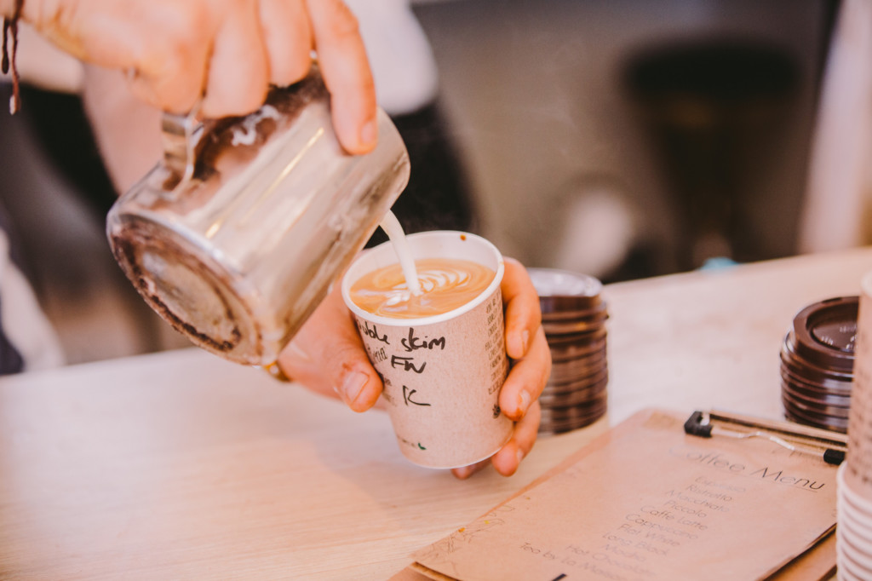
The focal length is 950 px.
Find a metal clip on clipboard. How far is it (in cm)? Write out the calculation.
Pixel: (770, 433)
Opposite edges: (688, 419), (846, 446)
Size in pixels = √((846 − 688)² + (446 − 419)²) = 160 px
True size ≈ 7.6 cm
Distance from the camera = focal length × true size / size in pixels = 950 × 7.6 / 160 = 45.1 cm
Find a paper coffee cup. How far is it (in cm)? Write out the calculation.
Pixel: (439, 359)
Opposite edges: (422, 232), (456, 467)
Size in pixels = √((456 − 422)² + (467 − 232)²) = 237 px
True size ≈ 10.7 cm
Distance from the camera = focal length × true size / size in pixels = 950 × 10.7 / 237 = 42.9 cm
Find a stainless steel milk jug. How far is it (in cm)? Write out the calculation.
Pixel: (253, 220)
Opposite edges: (148, 301), (387, 115)
Size in pixels = √((387 − 148)² + (301 − 115)²) = 303 px
True size ≈ 11.7 cm
Distance from the camera = focal length × true size / size in pixels = 950 × 11.7 / 303 = 36.7 cm
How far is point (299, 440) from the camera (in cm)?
54.2
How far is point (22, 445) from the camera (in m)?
0.572
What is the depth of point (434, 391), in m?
0.423
